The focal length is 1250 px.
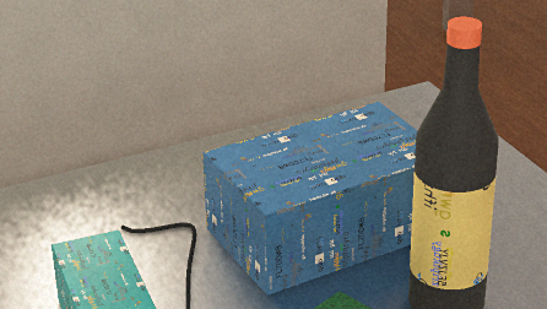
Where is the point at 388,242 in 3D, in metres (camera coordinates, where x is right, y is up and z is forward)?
(0.120, -0.092, 1.304)

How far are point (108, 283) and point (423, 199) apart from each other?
30.2 centimetres

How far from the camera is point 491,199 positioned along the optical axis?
1.16m

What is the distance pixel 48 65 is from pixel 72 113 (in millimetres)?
77

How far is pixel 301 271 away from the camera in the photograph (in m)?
1.26

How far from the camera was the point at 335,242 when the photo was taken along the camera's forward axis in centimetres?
126.6

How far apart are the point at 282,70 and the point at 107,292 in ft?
2.03

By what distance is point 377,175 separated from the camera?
4.133 ft

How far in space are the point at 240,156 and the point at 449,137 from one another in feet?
0.87

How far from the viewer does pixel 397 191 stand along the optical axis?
4.192 feet

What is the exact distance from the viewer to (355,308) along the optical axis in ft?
3.91

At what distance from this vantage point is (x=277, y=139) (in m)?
1.33

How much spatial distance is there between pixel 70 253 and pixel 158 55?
1.495ft

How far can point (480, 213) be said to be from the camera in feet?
3.78

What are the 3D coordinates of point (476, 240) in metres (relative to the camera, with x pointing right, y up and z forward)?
(0.190, -0.081, 1.168)

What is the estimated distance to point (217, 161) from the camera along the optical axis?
4.231 feet

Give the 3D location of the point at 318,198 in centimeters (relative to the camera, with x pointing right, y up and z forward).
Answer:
(4.4, -4.3, 122.8)
